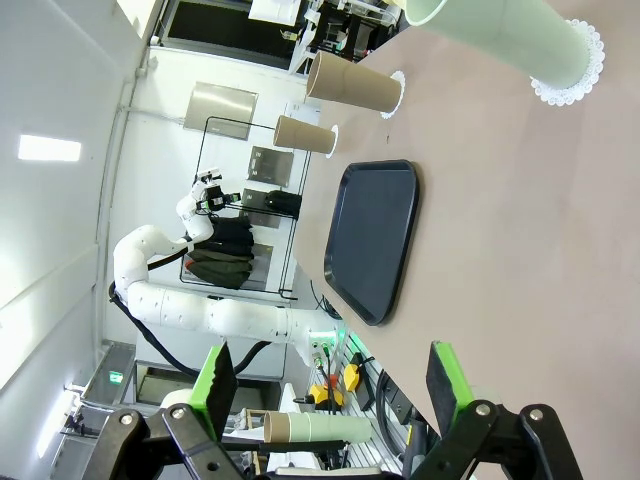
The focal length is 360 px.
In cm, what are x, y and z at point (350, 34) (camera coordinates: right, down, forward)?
(23.3, -178.2, 259.0)

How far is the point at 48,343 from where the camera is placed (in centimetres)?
269.2

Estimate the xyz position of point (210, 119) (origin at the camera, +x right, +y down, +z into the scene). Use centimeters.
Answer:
(-135.0, -160.3, 404.0)

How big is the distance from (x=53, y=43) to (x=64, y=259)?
80.63 inches

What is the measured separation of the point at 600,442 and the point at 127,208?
186.63 inches

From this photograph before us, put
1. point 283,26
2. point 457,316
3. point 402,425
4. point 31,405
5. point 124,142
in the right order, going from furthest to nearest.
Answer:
point 124,142, point 283,26, point 31,405, point 402,425, point 457,316

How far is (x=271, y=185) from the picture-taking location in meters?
4.407

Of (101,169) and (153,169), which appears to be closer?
(101,169)

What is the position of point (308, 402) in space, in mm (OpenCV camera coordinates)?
(-40, 445, 1007)

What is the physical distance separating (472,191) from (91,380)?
4.675m

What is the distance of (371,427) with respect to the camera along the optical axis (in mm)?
805

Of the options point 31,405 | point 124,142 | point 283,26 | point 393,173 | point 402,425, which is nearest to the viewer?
point 393,173

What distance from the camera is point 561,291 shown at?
10.01 inches

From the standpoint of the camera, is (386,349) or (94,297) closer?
(386,349)

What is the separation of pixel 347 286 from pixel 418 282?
9.93 inches

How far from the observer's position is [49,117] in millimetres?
2096

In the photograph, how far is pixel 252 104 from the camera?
412.1 centimetres

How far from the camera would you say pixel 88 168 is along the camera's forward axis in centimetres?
316.0

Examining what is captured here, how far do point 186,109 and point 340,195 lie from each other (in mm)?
3898

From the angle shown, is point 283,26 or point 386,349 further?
point 283,26

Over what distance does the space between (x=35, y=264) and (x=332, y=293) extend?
9.307 feet

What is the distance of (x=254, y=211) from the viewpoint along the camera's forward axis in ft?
14.142

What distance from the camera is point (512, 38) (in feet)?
0.699
